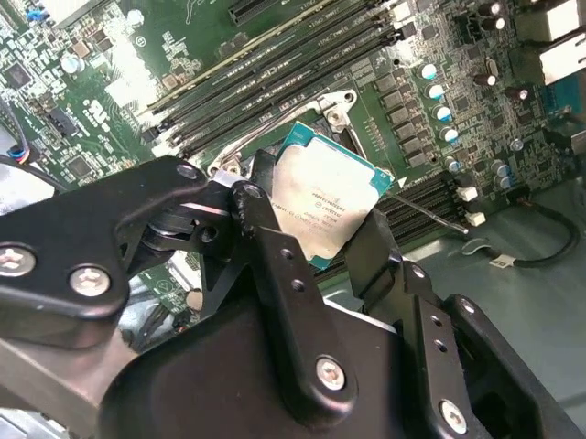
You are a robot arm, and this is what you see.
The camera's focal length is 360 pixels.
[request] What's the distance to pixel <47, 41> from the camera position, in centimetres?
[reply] 19.9 centimetres.
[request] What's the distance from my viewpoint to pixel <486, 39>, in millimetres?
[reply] 203 millimetres.
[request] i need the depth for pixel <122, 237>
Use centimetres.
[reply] 7.8 centimetres.
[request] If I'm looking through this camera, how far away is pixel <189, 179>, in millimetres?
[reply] 101 millimetres.
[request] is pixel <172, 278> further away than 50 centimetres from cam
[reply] No.
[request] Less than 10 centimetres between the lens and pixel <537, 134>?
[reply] No.
